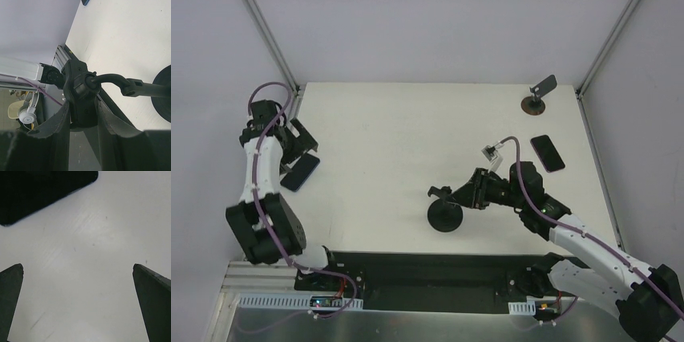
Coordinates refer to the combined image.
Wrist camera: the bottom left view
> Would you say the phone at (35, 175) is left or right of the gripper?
Should be left.
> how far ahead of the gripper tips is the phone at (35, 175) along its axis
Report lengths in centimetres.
The phone at (35, 175) is 12.9cm ahead.
